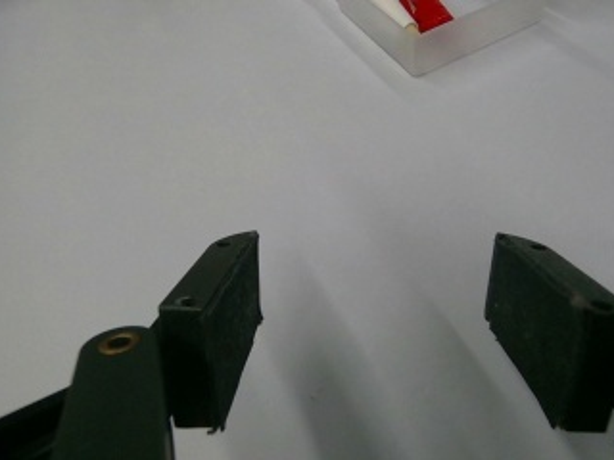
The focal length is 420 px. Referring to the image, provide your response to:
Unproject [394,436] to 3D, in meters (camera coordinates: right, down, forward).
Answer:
(0.022, 0.052, 0.103)

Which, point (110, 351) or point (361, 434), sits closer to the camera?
point (110, 351)

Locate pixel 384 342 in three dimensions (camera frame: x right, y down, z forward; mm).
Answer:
(22, 32, 116)

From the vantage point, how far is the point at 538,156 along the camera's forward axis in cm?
14.0

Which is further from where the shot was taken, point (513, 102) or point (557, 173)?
point (513, 102)

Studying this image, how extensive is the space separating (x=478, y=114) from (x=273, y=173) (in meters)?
0.082

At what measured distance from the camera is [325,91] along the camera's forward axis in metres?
0.181

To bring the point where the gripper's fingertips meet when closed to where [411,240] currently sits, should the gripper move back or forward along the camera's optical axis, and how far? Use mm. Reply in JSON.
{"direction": "forward", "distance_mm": 21}

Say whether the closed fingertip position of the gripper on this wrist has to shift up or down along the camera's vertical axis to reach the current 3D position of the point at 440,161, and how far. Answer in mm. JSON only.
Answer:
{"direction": "up", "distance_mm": 31}

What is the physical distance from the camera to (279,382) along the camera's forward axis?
11.7 centimetres

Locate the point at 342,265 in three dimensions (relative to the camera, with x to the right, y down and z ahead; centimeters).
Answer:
(1.2, 1.1, 13.3)

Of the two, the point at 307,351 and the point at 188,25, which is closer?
the point at 307,351

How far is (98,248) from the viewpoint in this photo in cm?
15.8

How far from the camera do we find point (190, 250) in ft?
0.487

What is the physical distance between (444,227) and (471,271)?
0.017 m

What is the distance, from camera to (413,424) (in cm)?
10.4

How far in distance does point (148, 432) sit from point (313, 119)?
0.143 m

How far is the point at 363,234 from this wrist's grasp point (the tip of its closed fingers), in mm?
26

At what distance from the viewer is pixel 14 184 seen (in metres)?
0.188

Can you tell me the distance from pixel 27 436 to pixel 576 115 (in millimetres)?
178

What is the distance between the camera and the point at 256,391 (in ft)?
0.383

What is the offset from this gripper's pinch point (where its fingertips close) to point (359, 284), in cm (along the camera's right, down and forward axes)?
(0.0, 1.0, 1.6)

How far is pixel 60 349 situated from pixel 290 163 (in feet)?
0.326

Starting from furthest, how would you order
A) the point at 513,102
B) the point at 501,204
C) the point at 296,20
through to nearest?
the point at 296,20 → the point at 513,102 → the point at 501,204

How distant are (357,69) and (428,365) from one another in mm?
131

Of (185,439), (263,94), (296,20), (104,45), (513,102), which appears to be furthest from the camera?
(104,45)

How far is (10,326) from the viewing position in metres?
0.146
